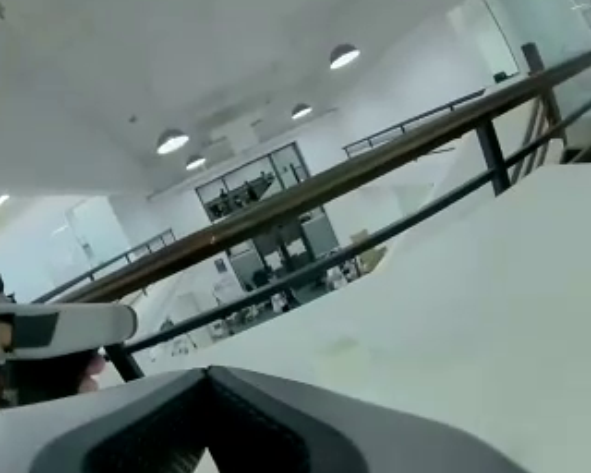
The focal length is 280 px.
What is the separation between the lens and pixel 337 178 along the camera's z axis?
776mm

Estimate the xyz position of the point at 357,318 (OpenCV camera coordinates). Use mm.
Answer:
(126, 160, 558)

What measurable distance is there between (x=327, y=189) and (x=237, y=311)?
0.427 m

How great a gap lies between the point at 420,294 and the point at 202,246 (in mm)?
524

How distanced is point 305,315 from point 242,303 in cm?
22.6

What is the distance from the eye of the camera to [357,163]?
78.9 centimetres

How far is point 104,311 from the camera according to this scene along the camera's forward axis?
0.461 feet

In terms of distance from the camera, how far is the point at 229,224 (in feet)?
2.388

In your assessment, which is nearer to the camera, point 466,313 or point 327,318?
point 466,313

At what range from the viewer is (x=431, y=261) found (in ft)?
2.103

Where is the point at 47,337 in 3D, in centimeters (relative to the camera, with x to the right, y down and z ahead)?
(-13.4, 5.9, 11.0)

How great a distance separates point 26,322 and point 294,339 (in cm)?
51.2

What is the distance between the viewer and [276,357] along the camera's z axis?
0.527 meters

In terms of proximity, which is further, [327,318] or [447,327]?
[327,318]

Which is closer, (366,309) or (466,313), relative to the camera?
(466,313)

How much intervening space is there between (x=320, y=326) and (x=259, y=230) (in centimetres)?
30.5

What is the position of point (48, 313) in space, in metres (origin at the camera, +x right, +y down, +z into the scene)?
(-0.136, 0.046, 0.114)

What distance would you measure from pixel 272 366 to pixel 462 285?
1.251 feet

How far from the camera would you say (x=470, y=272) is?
537 mm

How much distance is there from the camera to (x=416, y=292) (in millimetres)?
557

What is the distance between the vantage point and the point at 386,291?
608 millimetres
